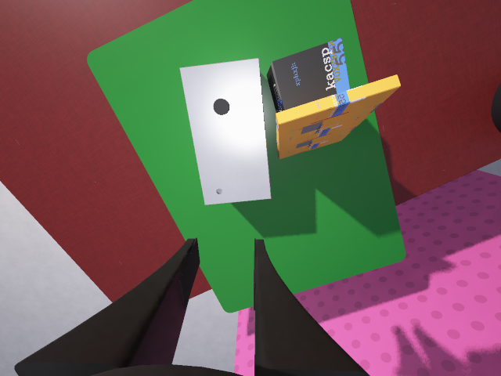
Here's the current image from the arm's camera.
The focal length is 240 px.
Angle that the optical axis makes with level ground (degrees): 71 degrees
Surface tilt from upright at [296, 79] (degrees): 90 degrees
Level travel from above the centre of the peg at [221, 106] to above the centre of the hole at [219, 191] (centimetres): 8 cm
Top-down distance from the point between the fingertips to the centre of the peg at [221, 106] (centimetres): 7 cm
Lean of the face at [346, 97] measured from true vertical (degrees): 68 degrees
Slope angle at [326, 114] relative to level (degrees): 68 degrees
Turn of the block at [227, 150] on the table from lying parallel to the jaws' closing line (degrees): 84 degrees
